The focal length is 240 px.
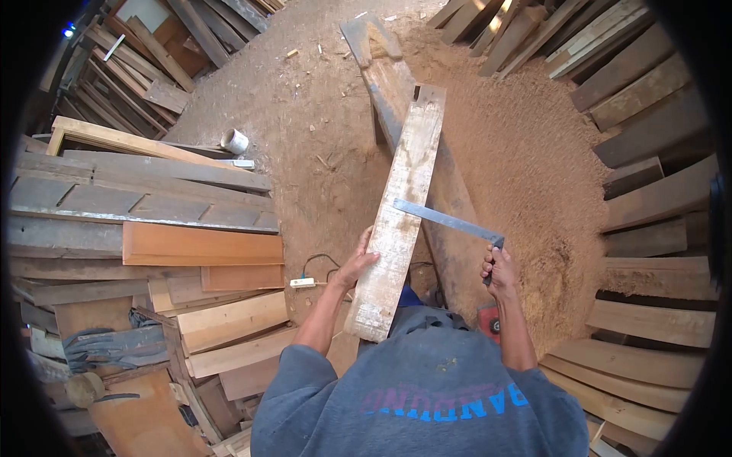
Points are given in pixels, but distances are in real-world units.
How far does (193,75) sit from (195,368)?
136.15 inches

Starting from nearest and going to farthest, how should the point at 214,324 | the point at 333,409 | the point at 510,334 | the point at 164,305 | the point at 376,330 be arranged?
the point at 333,409
the point at 510,334
the point at 376,330
the point at 164,305
the point at 214,324

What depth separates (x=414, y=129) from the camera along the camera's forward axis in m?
0.634

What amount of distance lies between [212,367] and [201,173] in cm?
103.3

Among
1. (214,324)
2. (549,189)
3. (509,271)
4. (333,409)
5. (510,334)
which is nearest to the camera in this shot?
(333,409)

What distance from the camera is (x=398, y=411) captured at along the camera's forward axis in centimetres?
20.7

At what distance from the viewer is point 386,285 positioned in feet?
1.790

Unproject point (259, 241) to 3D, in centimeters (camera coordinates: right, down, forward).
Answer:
(-67.3, 5.5, 138.2)

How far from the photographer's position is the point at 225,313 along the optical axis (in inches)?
40.85

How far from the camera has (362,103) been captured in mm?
1523

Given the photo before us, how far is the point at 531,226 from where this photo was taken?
0.766 meters

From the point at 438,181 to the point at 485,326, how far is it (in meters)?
0.479

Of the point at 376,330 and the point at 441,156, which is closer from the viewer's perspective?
the point at 376,330

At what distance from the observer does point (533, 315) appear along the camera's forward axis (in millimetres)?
789

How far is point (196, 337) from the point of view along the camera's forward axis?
832 millimetres

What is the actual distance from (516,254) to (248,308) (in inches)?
55.29

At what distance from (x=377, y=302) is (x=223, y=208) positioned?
106.1 cm

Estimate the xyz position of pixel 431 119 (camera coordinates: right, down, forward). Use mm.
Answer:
(199, -344, 634)

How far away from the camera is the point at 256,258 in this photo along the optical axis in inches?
50.76

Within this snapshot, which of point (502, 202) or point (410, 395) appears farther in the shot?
point (502, 202)

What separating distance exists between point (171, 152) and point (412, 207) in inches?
50.11

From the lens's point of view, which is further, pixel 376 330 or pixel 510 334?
pixel 376 330

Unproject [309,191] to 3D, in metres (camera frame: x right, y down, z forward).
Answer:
(-0.382, -0.274, 1.531)
